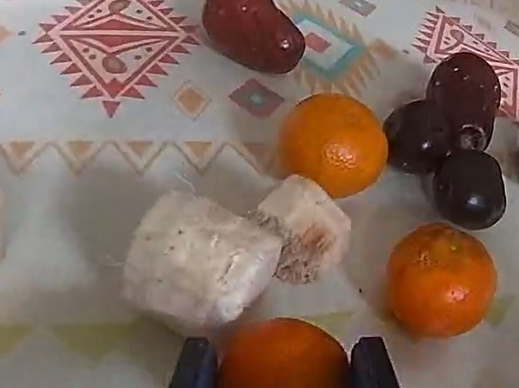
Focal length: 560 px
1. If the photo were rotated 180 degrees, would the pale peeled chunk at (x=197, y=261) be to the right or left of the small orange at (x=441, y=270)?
right
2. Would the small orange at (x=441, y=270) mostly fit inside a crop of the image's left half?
no
